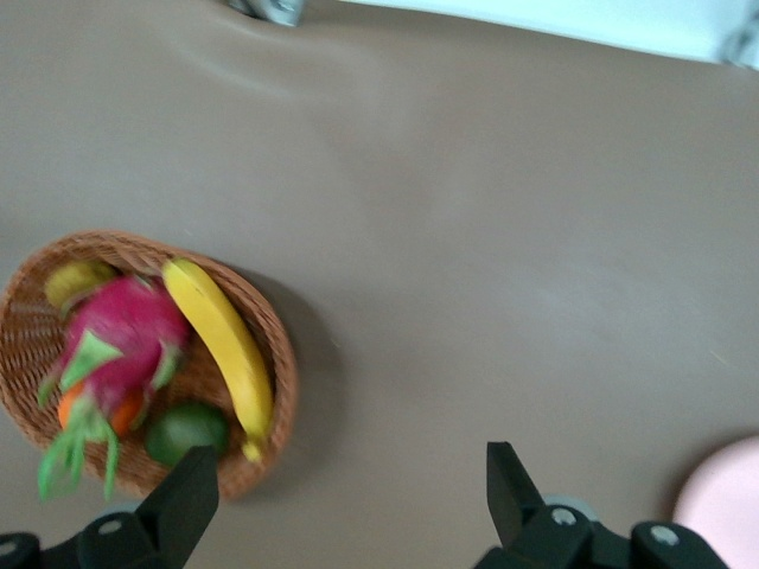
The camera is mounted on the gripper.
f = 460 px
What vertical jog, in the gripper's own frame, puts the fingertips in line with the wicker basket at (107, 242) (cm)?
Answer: up: 6.9 cm
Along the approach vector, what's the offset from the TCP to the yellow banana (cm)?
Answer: ~27.1 cm
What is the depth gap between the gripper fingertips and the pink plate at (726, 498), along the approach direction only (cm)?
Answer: ~22.9 cm
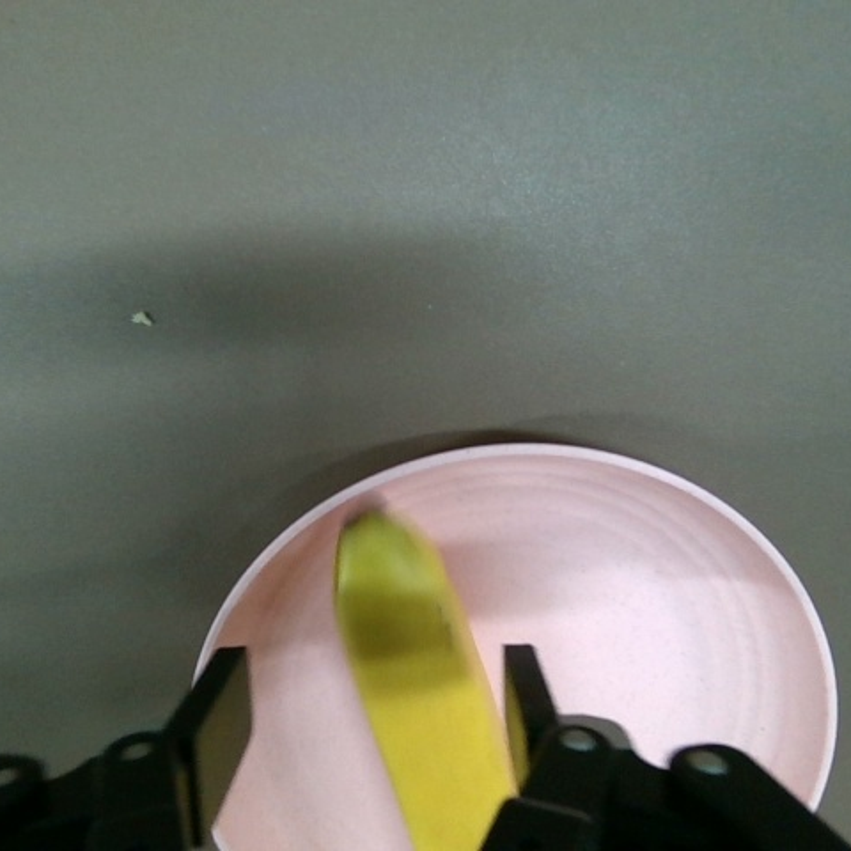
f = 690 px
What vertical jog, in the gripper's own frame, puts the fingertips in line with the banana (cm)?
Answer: down: 1.1 cm
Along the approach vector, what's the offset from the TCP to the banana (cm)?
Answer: ~2.0 cm
